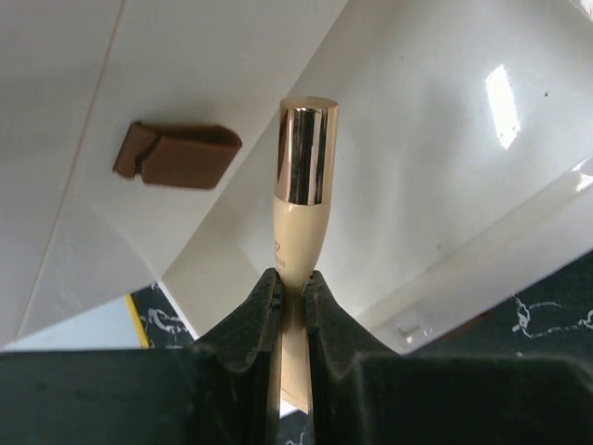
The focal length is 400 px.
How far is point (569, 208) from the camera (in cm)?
11.1
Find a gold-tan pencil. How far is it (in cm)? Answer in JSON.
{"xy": [304, 178], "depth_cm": 10.7}
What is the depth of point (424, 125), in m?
0.20
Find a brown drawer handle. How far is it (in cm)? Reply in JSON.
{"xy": [179, 155], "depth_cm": 11.9}
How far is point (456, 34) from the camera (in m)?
0.18
